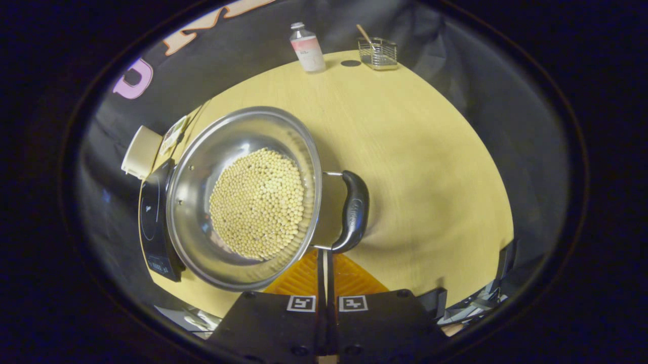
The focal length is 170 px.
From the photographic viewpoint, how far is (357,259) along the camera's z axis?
0.599 ft

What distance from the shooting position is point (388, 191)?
0.668 feet

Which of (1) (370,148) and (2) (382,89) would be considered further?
(2) (382,89)

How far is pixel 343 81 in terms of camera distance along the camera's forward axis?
0.966 ft

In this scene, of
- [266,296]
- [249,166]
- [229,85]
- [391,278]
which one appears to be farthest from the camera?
[229,85]

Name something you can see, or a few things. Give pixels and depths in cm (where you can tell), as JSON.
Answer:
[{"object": "pot", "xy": [243, 197], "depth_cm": 23.8}, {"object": "counter", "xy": [430, 167], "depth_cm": 20.2}, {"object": "induction cooktop", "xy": [152, 218]}]

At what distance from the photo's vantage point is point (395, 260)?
0.567 feet

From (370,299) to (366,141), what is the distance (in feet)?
0.745

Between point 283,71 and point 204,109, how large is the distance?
317 millimetres

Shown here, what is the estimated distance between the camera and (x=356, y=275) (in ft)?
0.313

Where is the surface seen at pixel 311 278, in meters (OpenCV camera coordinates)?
(-0.009, 0.070, 0.092)

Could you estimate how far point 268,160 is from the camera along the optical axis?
24.5cm

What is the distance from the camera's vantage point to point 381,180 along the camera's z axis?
210 millimetres

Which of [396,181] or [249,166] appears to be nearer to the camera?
[396,181]

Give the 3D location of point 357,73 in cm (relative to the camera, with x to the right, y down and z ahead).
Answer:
(8.2, -31.2, 30.0)

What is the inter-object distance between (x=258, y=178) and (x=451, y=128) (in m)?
0.358

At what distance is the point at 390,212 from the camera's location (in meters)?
0.195

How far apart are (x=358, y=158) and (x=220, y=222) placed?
255 millimetres
